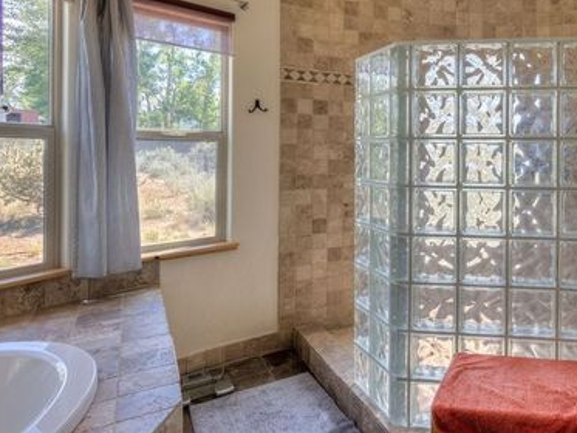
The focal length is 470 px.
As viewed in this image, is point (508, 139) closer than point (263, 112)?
Yes

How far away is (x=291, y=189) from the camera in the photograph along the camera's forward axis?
2797 mm

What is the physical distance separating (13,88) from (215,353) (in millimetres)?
1532

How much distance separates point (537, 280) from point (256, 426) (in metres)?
1.34

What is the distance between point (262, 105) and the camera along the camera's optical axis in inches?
106

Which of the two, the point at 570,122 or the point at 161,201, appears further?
the point at 161,201

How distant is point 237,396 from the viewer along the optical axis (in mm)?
2358

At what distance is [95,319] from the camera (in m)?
2.09

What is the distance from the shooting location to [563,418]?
1.10 metres

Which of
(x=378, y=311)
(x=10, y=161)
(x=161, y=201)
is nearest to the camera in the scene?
(x=378, y=311)

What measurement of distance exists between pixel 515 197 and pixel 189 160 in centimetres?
172

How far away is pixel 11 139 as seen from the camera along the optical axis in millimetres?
2180

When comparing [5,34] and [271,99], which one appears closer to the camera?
[5,34]

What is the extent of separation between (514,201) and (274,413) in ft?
4.66

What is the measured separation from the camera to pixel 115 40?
7.28 feet

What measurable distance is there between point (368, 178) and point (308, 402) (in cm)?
111

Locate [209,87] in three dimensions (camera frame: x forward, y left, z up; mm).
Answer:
(2636, 372, 687)

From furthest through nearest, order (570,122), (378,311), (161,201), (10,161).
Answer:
1. (161,201)
2. (10,161)
3. (378,311)
4. (570,122)

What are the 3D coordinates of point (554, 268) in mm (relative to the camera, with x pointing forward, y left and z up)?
(1492, -946, -184)

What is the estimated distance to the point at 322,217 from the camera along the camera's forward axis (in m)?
2.85

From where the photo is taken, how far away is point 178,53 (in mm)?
2563

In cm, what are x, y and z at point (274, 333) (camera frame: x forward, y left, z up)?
(283, 4, -68)

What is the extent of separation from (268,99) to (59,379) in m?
1.72
